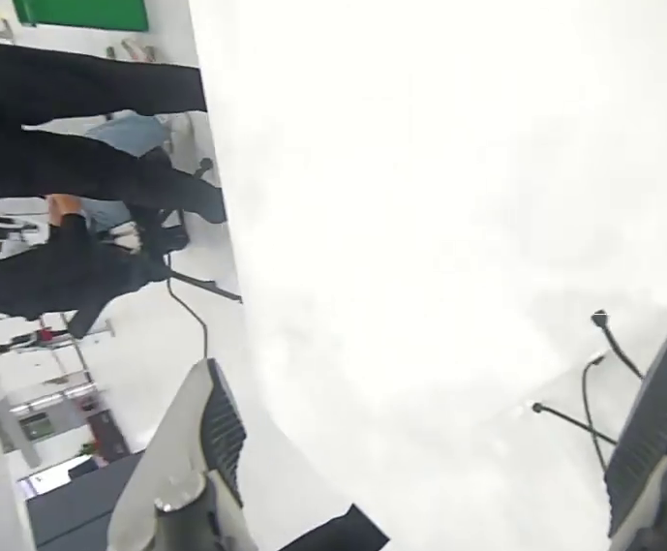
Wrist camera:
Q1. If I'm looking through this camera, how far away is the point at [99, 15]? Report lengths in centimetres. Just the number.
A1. 238.2

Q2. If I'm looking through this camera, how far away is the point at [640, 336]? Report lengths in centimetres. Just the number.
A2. 15.4

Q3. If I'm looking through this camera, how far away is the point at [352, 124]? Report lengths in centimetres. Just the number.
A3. 28.7

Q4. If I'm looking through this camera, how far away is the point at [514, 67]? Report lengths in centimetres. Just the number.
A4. 18.1

